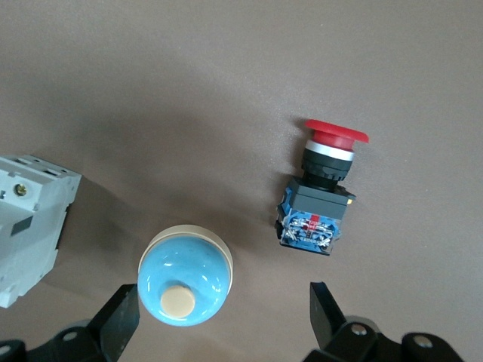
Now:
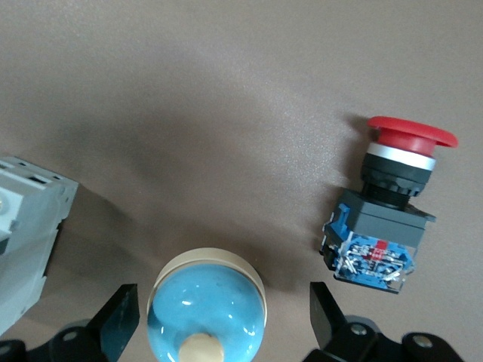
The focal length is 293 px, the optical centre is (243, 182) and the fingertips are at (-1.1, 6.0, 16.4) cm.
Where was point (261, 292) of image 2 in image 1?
[227, 258]
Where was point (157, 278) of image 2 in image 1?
[146, 248]
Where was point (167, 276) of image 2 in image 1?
[153, 246]
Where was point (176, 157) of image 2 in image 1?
[158, 153]
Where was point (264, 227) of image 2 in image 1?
[230, 207]
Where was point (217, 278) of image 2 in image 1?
[191, 246]
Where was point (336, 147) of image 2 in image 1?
[285, 143]
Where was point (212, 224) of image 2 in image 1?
[188, 205]
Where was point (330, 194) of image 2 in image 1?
[281, 180]
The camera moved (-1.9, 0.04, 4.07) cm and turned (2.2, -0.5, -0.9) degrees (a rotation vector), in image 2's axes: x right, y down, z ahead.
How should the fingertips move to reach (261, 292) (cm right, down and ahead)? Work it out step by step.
Match in image 1: (227, 258)
Lens distortion: small
With the camera's turn undone = (227, 258) rotated by (-2.2, 0.5, 0.9) degrees = (228, 270)
Shift in x = 228 − 261 = -33 px
Pixels from centre = 228 − 243 = -15 px
Depth = (focal length × move right − pixels from centre × move ahead) / shift = (293 × (-1.9) − (-15) × 4.07) / (-33) = (-556.7 − (-61.05)) / (-33) = -495.65 / (-33) = 15.0 cm
Right of the camera = (x − centre x) × depth / focal length = (261 − 243) × 15.0 / 293 = 0.9 cm
Down from the camera = (y − centre y) × depth / focal length = (292 − 182) × 15.0 / 293 = 5.6 cm
From the fingertips = (right, down, depth) − fingertips = (0.9, 5.6, 15.0) − (-1.1, 6.0, 16.4) = (2.0, -0.4, -1.4) cm
Between the fingers? maybe
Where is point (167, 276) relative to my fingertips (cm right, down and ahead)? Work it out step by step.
Match in image 1: (153, 246)
Lens distortion: small
With the camera's turn undone = (153, 246) rotated by (-2.2, 0.5, 0.9) degrees = (154, 256)
Shift in y = 256 − 276 = -20 px
Pixels from centre = 256 − 182 = 74 px
Depth = (focal length × move down − pixels from centre × move ahead) / shift = (293 × 0.04 − 74 × 4.07) / (-20) = (11.72 − 301.18) / (-20) = -289.46 / (-20) = 14.5 cm
Right of the camera = (x − centre x) × depth / focal length = (167 − 243) × 14.5 / 293 = -3.8 cm
Down from the camera = (y − centre y) × depth / focal length = (276 − 182) × 14.5 / 293 = 4.7 cm
From the fingertips = (right, down, depth) − fingertips = (-3.8, 4.7, 14.5) − (-1.1, 6.0, 16.4) = (-2.7, -1.3, -1.9) cm
Between the fingers? maybe
